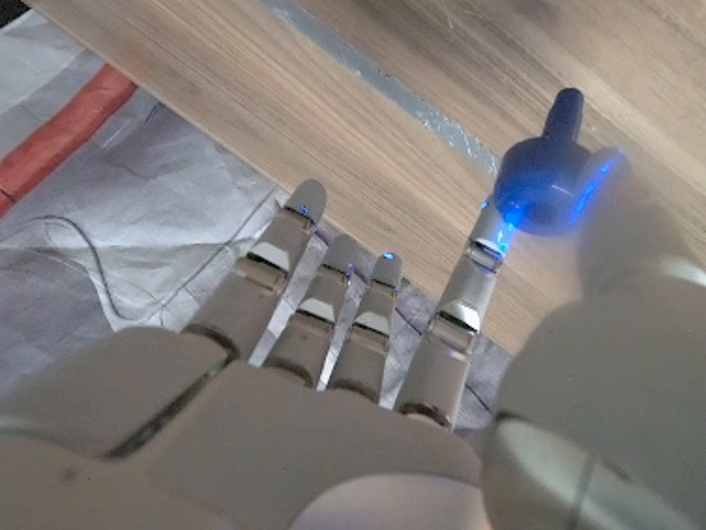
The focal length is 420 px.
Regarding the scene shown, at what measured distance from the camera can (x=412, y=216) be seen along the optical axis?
1.207 feet

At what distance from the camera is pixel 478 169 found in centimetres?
27.2

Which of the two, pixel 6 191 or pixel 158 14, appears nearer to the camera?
pixel 158 14

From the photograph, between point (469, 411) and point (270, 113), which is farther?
point (469, 411)

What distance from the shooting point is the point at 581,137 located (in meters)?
0.209

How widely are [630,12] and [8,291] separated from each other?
526mm

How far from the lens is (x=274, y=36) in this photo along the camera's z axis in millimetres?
289

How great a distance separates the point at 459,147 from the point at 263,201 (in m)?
0.283

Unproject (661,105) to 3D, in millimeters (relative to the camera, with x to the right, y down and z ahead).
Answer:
(133, -63, 174)

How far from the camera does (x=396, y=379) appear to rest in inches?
18.67

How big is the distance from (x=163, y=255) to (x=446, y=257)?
11.68 inches

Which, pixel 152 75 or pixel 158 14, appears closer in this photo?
pixel 158 14

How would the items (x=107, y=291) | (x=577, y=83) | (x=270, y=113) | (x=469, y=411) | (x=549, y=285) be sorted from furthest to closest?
1. (x=469, y=411)
2. (x=107, y=291)
3. (x=270, y=113)
4. (x=549, y=285)
5. (x=577, y=83)

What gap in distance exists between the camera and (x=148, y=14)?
355 mm

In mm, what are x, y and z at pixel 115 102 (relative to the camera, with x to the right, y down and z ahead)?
(-261, -165, 497)

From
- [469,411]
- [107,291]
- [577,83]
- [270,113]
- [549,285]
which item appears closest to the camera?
[577,83]

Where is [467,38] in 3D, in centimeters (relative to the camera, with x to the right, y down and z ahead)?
(5.6, -10.1, 20.6)

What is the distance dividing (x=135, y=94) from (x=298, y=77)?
28.7 centimetres

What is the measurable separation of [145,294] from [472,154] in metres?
0.354

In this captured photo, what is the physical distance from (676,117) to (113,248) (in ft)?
1.575

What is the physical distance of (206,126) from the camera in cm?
46.9

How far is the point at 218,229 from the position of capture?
0.479m

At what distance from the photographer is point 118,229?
0.463m
